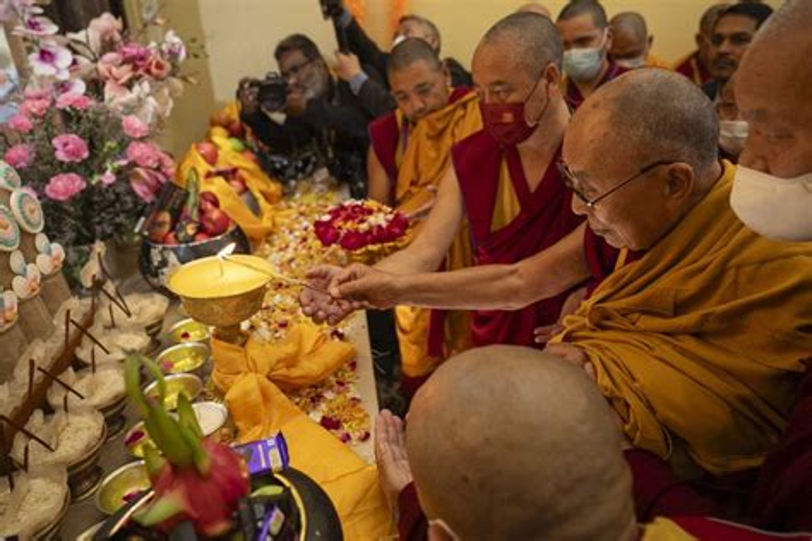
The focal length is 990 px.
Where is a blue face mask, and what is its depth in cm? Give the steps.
Position in the image: (585, 62)
Edge pixels: (567, 74), (605, 43)
Apparent span = √((605 − 567)² + (74 − 43)²) = 49 px
Physical span ≈ 13.9 cm
Depth = focal length × physical span ÷ apparent span = 990 × 13.9 ÷ 49 = 280.8 cm
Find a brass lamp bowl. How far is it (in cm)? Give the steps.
Position in the image: (221, 290)
Edge pixels: (172, 291), (269, 281)
Apparent span = √((269 − 172)² + (291 − 281)²) = 98 px
Physical span ≈ 16.5 cm
Depth = focal length × physical span ÷ apparent span = 990 × 16.5 ÷ 98 = 166.7 cm
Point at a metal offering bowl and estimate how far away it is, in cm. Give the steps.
Position in the image: (122, 487)
Edge pixels: (96, 507), (144, 466)
Apparent span = √((144 − 96)² + (507 − 466)²) = 63 px
Physical span ≈ 9.4 cm
Depth = focal length × physical span ÷ apparent span = 990 × 9.4 ÷ 63 = 147.7 cm
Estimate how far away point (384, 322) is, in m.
2.648
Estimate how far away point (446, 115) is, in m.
2.587
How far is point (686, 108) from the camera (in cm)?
147.7
